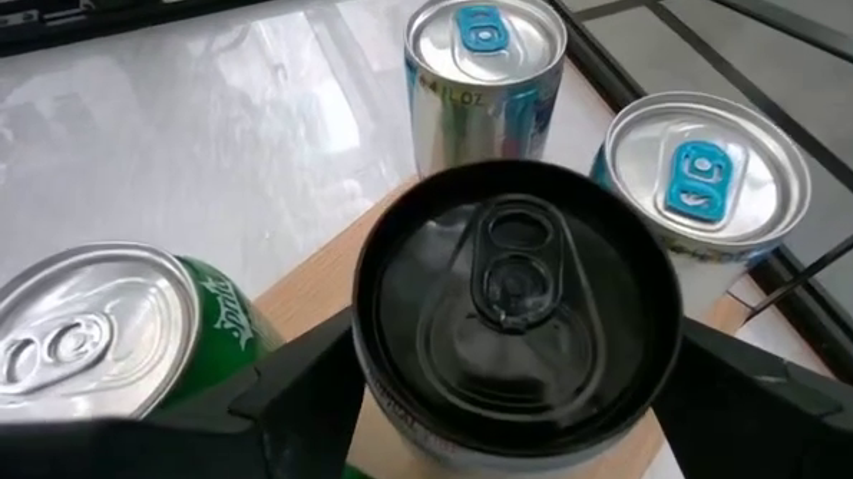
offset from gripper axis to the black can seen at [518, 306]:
right 1 millimetre / up 16 millimetres
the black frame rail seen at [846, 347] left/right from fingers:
right 220 millimetres
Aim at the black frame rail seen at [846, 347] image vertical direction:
down
